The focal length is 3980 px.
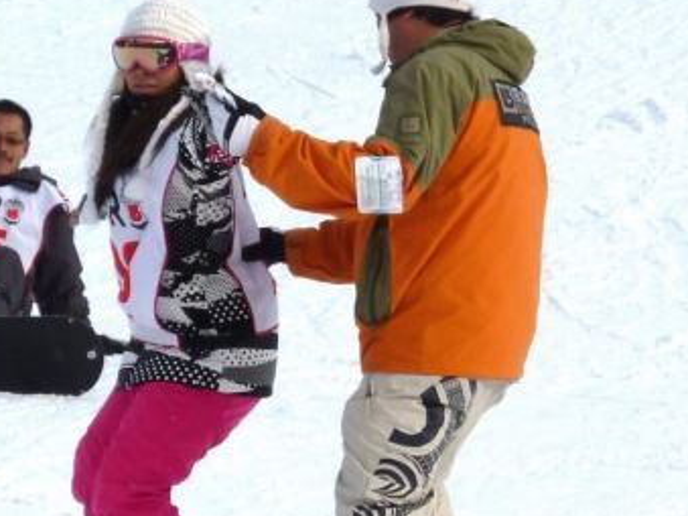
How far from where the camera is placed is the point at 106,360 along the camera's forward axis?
1500 centimetres

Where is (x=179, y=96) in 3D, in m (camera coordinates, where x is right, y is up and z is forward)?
(-0.34, 0.34, 8.36)

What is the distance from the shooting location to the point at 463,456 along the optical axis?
41.8 ft

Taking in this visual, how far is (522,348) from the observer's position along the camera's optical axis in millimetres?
8136

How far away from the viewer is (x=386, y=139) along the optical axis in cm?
760

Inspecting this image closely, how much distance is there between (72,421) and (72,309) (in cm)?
120

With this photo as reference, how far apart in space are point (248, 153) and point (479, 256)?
0.50m

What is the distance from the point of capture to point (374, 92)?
74.3 ft

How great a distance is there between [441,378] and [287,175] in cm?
57

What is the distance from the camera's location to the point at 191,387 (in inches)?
334

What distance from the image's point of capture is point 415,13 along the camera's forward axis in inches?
318

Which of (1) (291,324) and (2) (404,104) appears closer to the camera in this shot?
(2) (404,104)

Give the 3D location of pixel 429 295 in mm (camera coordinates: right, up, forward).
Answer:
(169, -74, 7907)

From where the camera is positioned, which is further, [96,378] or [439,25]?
[96,378]

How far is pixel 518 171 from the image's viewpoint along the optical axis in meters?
7.94

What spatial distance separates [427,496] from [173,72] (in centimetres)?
105

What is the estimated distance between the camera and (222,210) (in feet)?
27.6

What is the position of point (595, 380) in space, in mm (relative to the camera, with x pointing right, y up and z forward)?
(905, -442, 14352)

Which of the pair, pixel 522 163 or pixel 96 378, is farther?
pixel 96 378

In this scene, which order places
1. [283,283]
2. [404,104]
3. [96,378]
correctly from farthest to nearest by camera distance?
[283,283]
[96,378]
[404,104]

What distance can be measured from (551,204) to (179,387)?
10.2 metres

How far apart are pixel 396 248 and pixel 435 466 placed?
459 millimetres

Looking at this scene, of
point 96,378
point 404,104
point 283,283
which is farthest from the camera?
point 283,283
